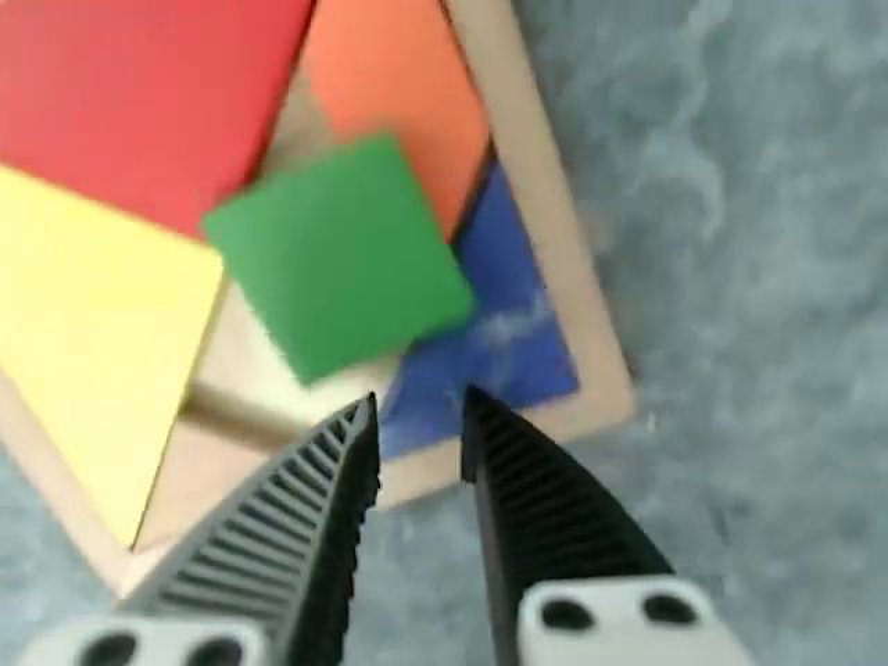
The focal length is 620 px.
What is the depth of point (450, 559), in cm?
14.9
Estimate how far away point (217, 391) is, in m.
0.129
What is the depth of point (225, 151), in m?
0.109
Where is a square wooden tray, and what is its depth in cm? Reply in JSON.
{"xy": [544, 188], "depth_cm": 11.4}
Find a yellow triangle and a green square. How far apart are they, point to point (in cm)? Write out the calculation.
Yellow triangle: pixel (83, 347), depth: about 11.9 cm
Green square: pixel (333, 257), depth: about 10.7 cm
Offset in the image plane: about 5.1 cm
Depth offset = 11.9 - 10.7 = 1.2 cm
Distance = sqrt(offset in the image plane^2 + depth offset^2) = sqrt(5.1^2 + 1.2^2) = 5.2 cm
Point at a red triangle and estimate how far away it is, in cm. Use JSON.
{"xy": [139, 97], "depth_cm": 10.5}
